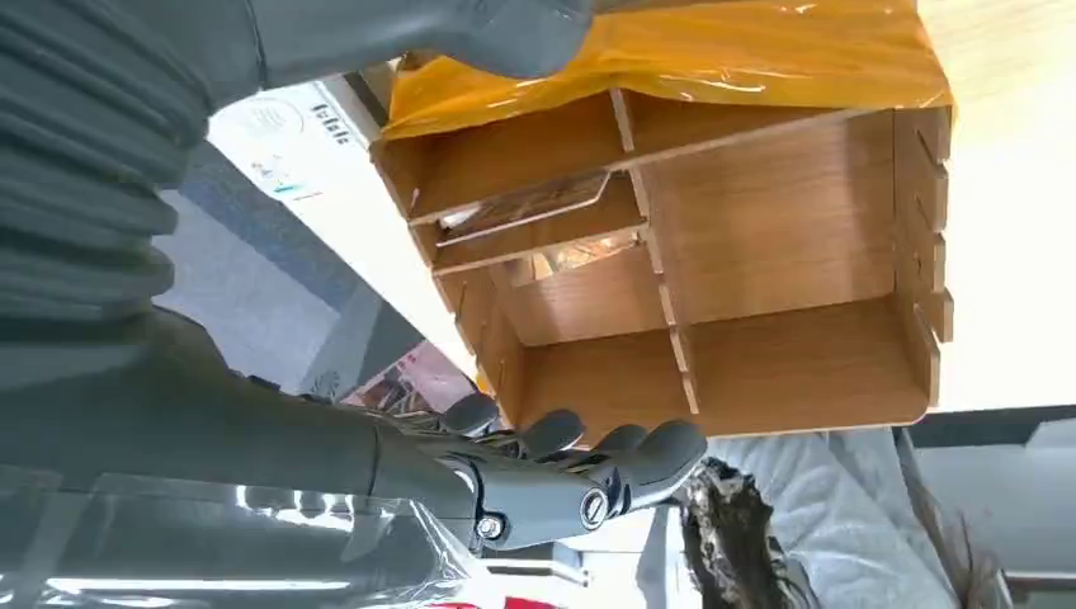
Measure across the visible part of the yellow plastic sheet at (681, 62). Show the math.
True size ≈ 20.0 cm
Edge pixels: (394, 80), (932, 47)
Size in the image = √((932 − 394)² + (80 − 47)²) = 539 px
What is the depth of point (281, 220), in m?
1.528
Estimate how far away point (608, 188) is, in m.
0.226
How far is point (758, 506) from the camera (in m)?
0.686
